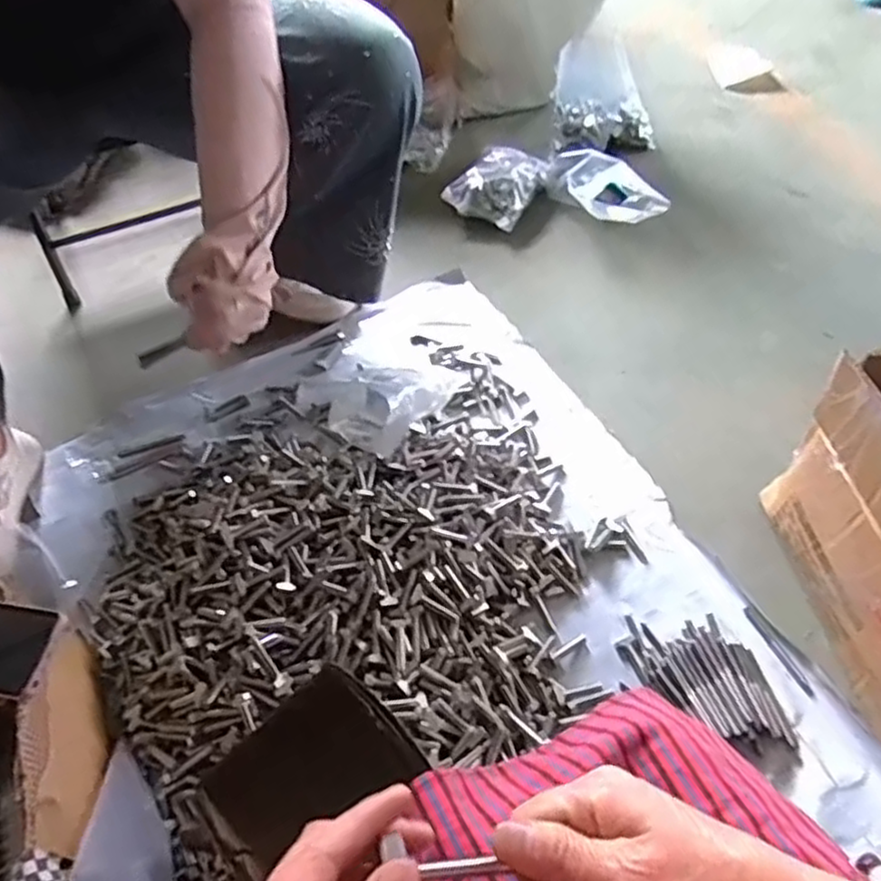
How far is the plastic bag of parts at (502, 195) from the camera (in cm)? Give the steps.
Edge pixels: (515, 148), (464, 217)
Actual span ≈ 15.2 cm
Span in pixels = √((515 - 464)² + (217 - 148)²) = 86 px
Focal length ≈ 700 px
Depth = focal length × actual span / span in pixels = 700 × 15.2 / 86 = 123.7 cm
